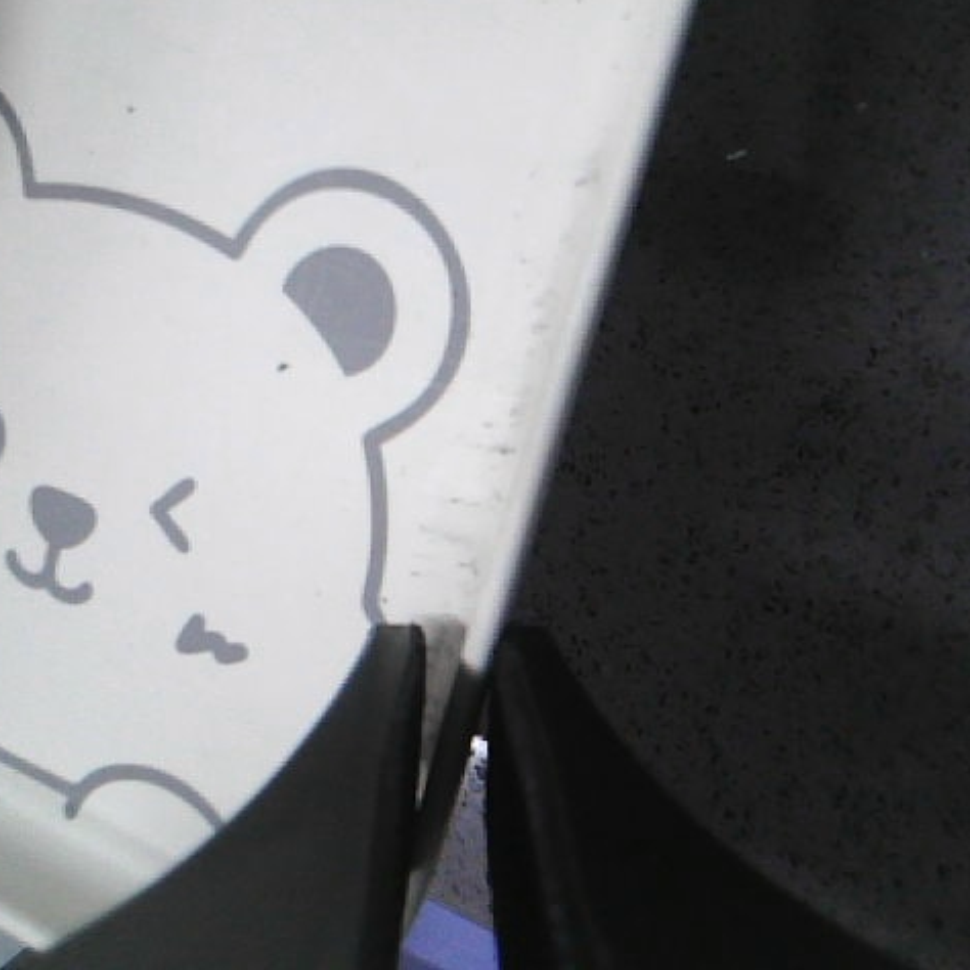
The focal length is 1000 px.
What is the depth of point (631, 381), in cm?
26.0
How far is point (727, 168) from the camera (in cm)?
26.1
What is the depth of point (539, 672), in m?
0.101
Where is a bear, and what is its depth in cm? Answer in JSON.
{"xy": [103, 416], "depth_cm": 13.6}
